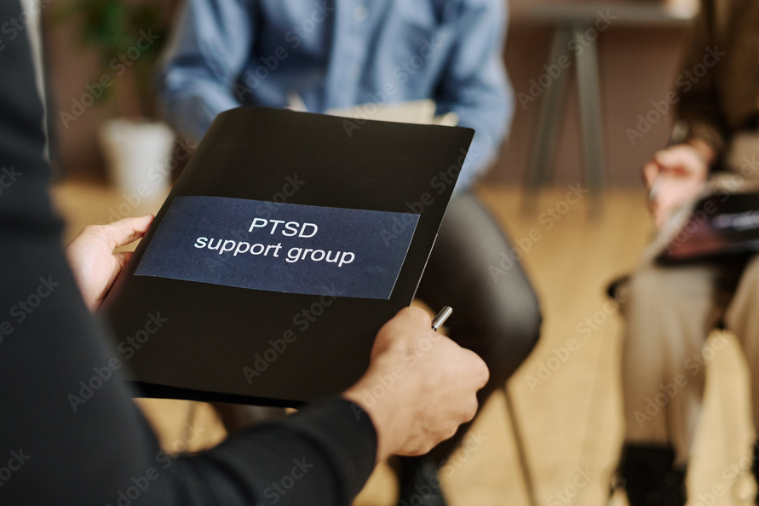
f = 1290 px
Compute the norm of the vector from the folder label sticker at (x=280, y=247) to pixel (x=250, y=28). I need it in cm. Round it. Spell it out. Seventy-nine centimetres.
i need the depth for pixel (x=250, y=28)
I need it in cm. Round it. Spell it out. One hundred seventy-seven centimetres.
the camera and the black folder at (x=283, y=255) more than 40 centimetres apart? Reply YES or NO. YES.
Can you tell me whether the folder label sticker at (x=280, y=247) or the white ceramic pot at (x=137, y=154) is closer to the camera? The folder label sticker.
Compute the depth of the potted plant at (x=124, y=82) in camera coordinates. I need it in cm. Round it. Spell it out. Three hundred seventy-nine centimetres.
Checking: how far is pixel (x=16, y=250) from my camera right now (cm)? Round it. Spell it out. Eighty-two centimetres.
